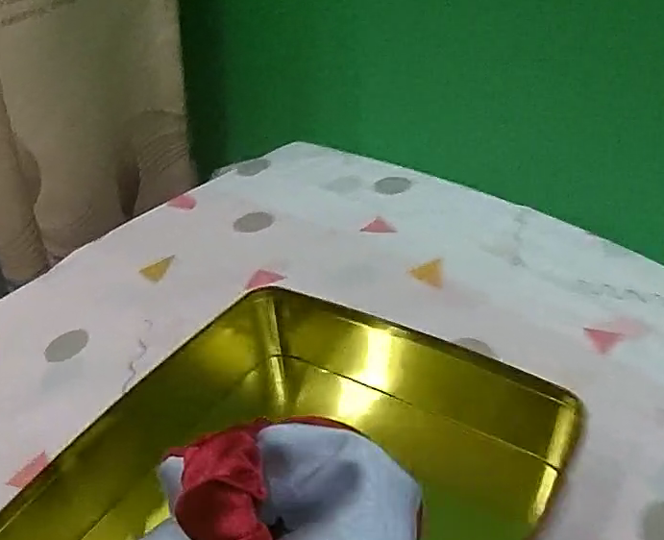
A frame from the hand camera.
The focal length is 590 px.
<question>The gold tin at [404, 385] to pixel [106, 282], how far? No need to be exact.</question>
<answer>Approximately 245 mm.</answer>
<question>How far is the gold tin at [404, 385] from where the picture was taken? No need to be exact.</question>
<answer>Approximately 283 mm.</answer>
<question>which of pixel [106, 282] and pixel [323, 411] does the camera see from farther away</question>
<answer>Pixel [106, 282].</answer>
